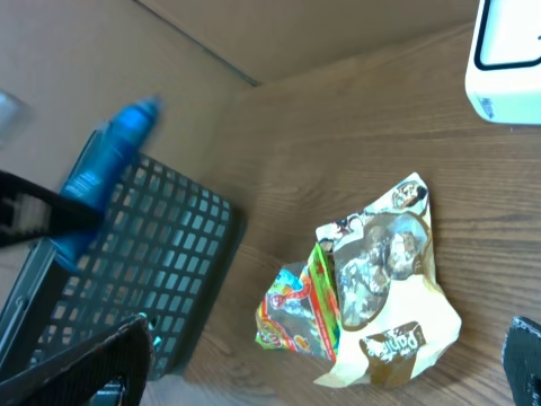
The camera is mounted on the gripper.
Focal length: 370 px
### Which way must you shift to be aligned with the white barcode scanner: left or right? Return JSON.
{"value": "right"}

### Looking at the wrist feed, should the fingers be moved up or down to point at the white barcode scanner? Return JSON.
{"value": "up"}

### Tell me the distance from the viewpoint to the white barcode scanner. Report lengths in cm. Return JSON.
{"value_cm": 31.2}

